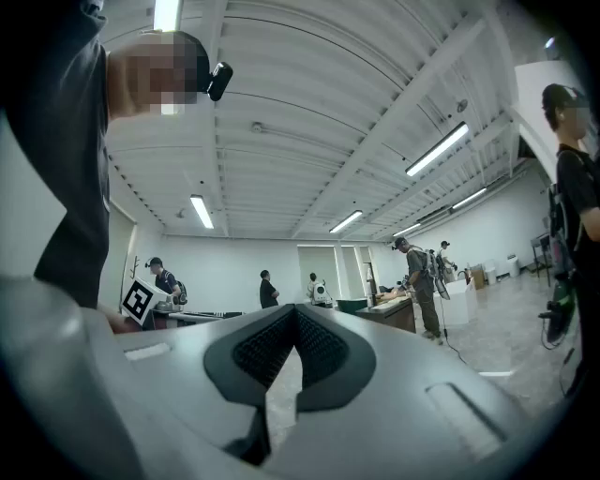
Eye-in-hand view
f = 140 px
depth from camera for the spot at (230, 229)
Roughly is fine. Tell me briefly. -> Maybe 3.7 m.
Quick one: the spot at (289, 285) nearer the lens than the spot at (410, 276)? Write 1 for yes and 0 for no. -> 0
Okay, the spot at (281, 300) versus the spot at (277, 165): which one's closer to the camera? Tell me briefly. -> The spot at (277, 165), I think.
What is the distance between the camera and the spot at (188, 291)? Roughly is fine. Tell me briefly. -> It's 2.9 m away.
